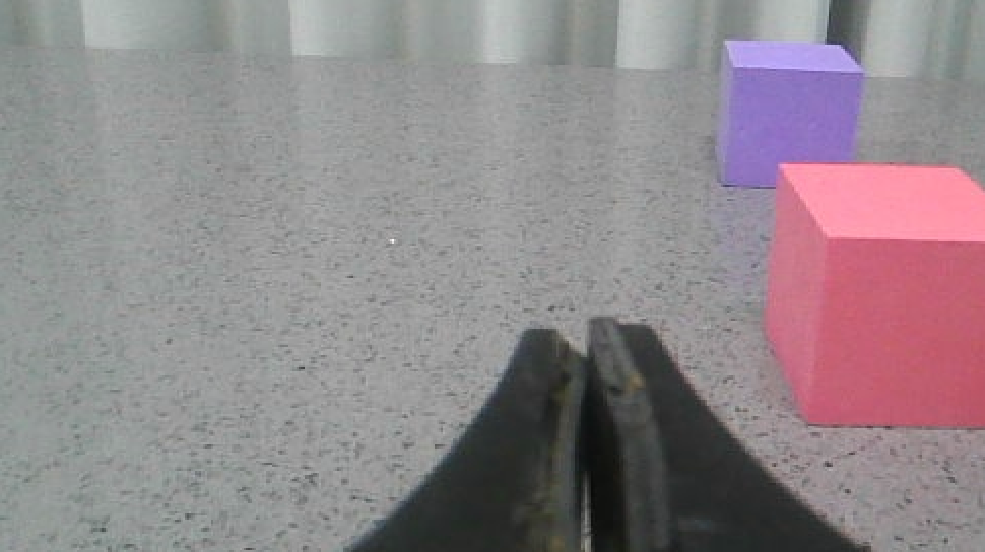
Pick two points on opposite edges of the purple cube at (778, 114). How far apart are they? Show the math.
Actual size: about 6.4 cm
Edges: (720, 112), (858, 117)
Size in the image = sqrt((858 - 720)^2 + (117 - 112)^2) = 138 px
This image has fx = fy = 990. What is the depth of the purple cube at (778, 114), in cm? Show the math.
Depth = focal length * actual size / size in the image = 990 * 6.4 / 138 = 45.9 cm
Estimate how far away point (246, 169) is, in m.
0.477
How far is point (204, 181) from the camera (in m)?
0.460
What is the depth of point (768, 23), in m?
0.702
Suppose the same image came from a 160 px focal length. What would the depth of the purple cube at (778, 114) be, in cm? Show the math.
Depth = focal length * actual size / size in the image = 160 * 6.4 / 138 = 7.4 cm
